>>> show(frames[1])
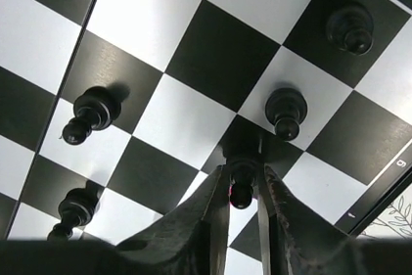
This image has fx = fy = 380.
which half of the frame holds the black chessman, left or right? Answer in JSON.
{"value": "left"}

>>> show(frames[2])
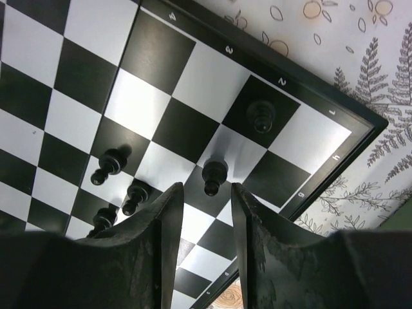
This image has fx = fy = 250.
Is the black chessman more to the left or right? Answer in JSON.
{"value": "left"}

